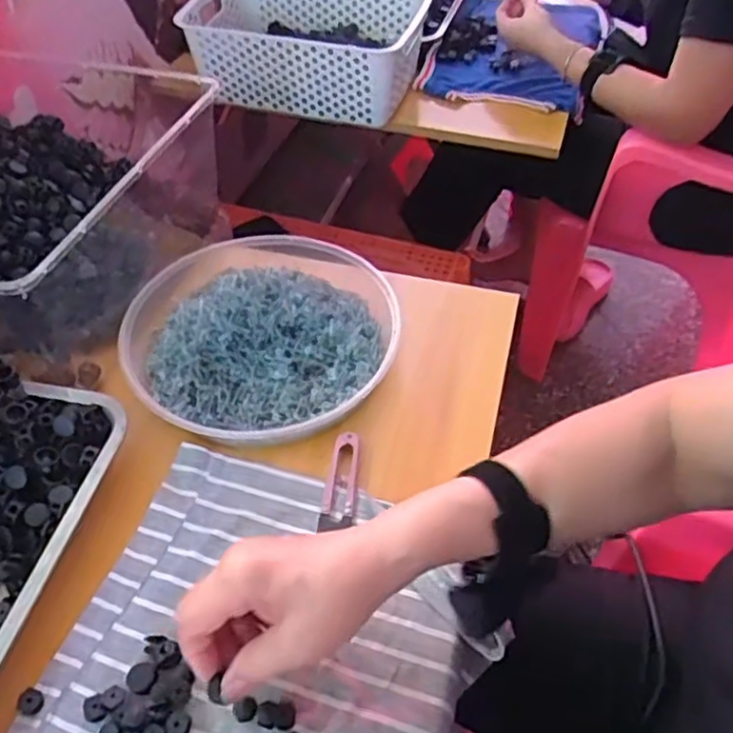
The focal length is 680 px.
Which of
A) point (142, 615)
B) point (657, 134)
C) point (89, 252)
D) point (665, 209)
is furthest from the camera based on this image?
point (665, 209)

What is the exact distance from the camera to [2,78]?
2.419 ft

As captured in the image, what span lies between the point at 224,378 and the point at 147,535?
0.451ft

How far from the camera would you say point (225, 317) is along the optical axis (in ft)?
1.800

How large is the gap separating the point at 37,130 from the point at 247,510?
46.6cm

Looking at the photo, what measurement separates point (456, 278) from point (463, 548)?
67.6 centimetres

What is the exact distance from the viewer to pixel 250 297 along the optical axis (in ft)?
1.826

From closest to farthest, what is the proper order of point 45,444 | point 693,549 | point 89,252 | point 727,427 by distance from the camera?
point 727,427 → point 45,444 → point 693,549 → point 89,252

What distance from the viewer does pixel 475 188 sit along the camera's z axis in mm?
1166

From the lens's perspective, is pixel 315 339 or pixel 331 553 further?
pixel 315 339

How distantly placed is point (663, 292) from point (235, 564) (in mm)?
1280

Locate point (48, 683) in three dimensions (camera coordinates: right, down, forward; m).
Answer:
(-0.193, 0.192, 0.412)

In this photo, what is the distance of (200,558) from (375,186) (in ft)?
3.219

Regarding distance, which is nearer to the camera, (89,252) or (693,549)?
(693,549)

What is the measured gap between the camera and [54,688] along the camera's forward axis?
410 millimetres

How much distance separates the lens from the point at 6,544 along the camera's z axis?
45.9 cm

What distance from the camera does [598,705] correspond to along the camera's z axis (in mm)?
471

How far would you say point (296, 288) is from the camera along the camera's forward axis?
22.52 inches

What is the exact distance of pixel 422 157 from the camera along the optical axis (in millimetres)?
1113

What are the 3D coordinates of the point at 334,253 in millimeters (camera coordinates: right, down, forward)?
(-30, -106, 644)

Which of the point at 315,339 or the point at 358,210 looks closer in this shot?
the point at 315,339

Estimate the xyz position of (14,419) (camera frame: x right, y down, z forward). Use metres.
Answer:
(-0.257, 0.039, 0.498)

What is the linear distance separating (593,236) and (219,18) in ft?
2.108
